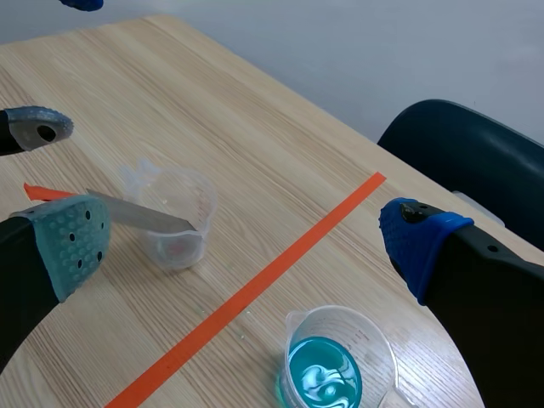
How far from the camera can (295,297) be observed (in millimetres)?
386

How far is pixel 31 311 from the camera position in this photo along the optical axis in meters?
0.083

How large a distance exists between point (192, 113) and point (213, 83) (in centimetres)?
10.8

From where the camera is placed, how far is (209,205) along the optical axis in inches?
14.84

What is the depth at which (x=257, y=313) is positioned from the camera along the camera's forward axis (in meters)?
0.367

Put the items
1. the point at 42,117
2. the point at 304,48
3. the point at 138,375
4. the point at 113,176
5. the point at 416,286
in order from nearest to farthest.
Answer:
1. the point at 416,286
2. the point at 42,117
3. the point at 138,375
4. the point at 113,176
5. the point at 304,48

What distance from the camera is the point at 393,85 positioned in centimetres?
103.4

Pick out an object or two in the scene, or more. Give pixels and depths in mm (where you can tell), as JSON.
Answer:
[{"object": "grey metal strip", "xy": [140, 215], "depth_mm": 321}, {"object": "clear measuring cup", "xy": [174, 248]}, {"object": "dark blue chair", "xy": [476, 156], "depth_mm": 579}]

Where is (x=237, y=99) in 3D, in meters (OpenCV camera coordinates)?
(-0.075, -0.197, 0.632)

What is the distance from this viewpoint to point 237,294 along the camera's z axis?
1.233 ft

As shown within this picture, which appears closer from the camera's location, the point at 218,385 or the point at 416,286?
the point at 416,286

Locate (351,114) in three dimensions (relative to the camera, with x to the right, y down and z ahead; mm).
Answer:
(250, -297, 1118)

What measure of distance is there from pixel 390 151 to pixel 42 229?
64.0 cm

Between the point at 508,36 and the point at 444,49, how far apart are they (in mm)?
208

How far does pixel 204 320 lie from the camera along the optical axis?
350mm

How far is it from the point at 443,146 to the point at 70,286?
635mm

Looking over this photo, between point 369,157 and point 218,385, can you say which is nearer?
point 218,385

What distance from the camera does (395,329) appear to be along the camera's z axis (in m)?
0.379
